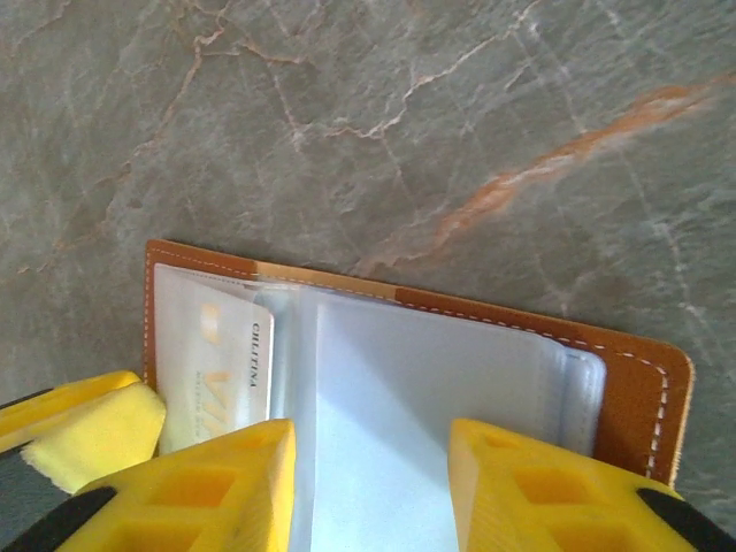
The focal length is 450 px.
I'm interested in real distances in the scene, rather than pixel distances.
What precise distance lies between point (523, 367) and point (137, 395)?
0.392 ft

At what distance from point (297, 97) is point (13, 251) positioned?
20.5cm

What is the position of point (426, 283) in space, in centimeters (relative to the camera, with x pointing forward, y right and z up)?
(10.4, 1.2, -0.3)

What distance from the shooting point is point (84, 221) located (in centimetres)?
19.0

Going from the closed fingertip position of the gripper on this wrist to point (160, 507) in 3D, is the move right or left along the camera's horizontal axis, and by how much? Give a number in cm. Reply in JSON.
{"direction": "left", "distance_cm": 2.9}

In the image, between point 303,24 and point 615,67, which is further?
point 303,24

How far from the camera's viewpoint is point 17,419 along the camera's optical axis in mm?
150

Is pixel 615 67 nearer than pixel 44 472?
Yes

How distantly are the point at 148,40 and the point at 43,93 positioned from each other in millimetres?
85

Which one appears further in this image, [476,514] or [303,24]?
[303,24]

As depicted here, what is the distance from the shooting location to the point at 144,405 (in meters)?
0.142

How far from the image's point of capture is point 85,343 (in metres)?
0.196

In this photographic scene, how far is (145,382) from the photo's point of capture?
0.161 m

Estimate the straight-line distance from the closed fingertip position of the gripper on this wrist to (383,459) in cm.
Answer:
1.1

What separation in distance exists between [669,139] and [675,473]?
5.8 cm

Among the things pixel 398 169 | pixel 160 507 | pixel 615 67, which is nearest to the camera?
pixel 160 507

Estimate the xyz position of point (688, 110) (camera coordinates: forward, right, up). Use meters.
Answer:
(0.075, 0.053, 0.027)

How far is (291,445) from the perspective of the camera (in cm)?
9.0

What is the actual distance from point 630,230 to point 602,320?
0.057ft

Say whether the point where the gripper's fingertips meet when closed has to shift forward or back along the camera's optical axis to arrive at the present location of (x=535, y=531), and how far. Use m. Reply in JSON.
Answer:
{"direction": "back", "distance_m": 0.038}

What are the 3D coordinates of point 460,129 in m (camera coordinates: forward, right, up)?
(0.097, 0.019, 0.031)

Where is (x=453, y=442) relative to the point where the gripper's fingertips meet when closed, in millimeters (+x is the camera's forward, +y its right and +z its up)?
(-4, 16, 1)

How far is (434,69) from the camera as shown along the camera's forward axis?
99mm

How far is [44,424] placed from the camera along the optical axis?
0.126 meters

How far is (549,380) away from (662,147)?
4.6 cm

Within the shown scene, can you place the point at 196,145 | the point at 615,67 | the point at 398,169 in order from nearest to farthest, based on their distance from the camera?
1. the point at 615,67
2. the point at 398,169
3. the point at 196,145

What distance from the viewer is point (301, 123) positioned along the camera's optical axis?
0.121 metres
